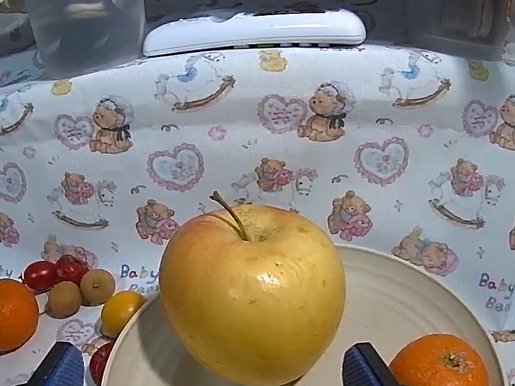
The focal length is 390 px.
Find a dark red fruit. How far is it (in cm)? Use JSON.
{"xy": [72, 267], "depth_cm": 26.4}
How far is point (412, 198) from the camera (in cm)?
23.1
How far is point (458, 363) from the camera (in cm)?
13.3
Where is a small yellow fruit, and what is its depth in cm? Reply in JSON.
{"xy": [120, 307], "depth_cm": 22.1}
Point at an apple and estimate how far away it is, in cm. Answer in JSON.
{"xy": [250, 279], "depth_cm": 15.0}
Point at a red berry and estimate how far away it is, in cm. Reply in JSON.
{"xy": [100, 358], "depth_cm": 19.4}
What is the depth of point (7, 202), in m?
0.27
